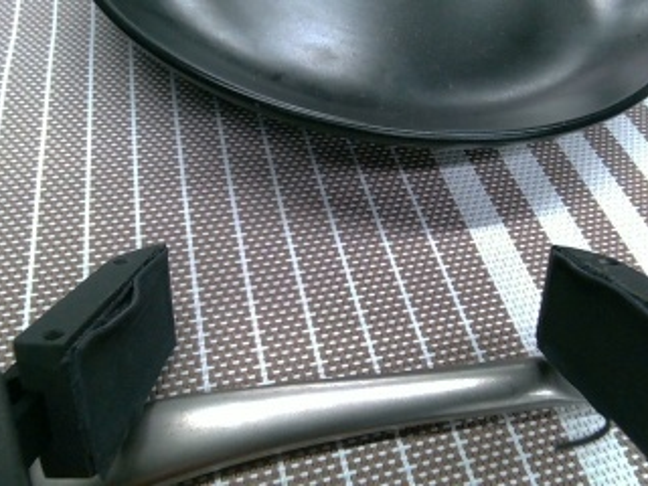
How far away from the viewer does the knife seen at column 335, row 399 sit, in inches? 3.6 in
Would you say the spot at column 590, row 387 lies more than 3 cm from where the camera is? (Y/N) Y
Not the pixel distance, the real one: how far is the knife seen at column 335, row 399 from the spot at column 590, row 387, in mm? 47 mm
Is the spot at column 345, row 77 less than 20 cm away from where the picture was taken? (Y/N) Y
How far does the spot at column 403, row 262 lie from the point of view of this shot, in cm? 11.8 cm
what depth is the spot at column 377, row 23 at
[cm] 16.2 cm
